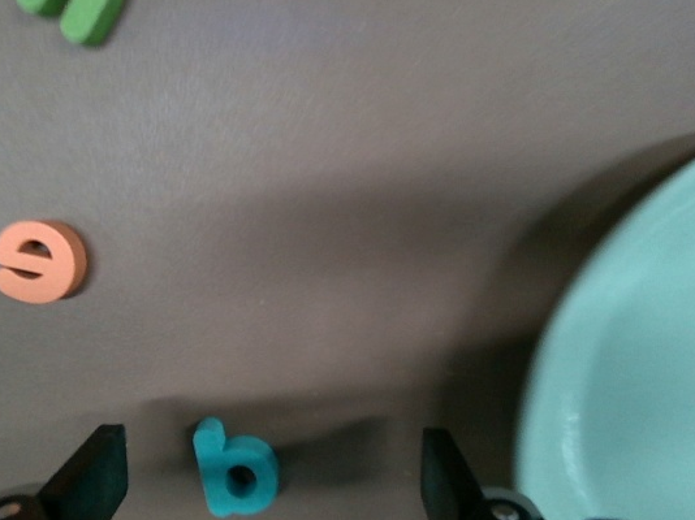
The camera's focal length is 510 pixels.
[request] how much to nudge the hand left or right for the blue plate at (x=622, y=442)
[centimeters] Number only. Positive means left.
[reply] -11.0
